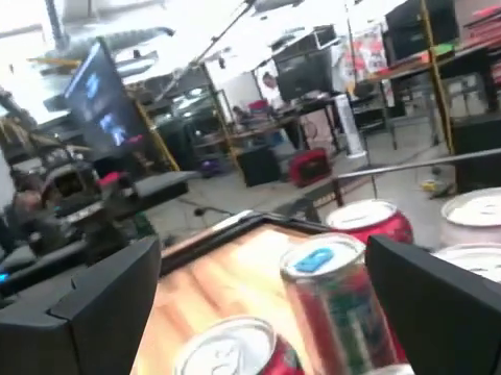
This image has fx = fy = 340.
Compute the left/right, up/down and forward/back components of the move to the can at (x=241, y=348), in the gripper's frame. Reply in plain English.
Move the gripper 0.8 cm left, 7.0 cm down and 2.7 cm forward.
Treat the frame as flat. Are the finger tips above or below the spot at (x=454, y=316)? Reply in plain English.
The finger tips appear above the spot at (x=454, y=316) in the frame.
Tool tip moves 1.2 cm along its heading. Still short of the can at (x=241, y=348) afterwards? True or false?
true
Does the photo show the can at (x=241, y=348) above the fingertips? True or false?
False.
